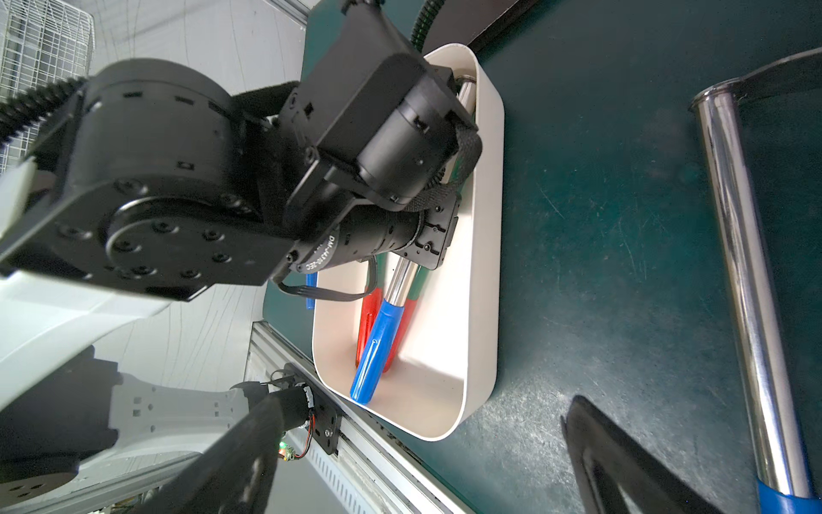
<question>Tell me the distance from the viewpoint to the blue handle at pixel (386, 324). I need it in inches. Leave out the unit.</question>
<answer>13.0</answer>
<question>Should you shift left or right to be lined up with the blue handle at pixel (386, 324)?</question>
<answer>left</answer>
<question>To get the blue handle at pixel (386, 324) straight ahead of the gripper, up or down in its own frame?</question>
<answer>down</answer>
